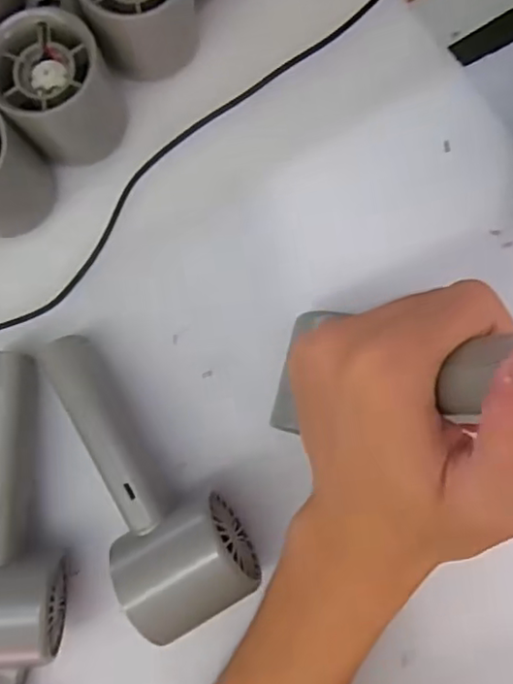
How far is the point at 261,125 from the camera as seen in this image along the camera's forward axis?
32.8 cm

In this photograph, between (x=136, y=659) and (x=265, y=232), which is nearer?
(x=265, y=232)

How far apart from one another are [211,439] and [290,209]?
13.0cm

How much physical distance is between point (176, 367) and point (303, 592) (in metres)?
0.143

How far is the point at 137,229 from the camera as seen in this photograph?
1.103 ft

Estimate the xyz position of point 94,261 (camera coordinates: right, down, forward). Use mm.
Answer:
(-90, -45, 338)

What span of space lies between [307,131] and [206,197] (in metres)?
0.064

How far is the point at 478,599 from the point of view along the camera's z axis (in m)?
0.312

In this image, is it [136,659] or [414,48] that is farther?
[136,659]

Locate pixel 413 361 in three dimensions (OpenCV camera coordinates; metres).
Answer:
(0.046, 0.006, 0.178)

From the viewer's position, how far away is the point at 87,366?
319 millimetres

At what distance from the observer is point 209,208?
330mm

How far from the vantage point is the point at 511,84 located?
12.43 inches

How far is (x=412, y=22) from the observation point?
32.5 cm

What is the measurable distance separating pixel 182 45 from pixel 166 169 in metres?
0.069

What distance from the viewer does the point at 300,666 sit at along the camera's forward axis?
9.44 inches

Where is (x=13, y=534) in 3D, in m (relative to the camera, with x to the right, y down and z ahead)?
(-0.126, 0.099, 0.312)

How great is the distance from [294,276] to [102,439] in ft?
0.431

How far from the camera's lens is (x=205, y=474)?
32.3 cm

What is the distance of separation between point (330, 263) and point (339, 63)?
0.107m

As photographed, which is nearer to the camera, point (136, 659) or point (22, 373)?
point (22, 373)
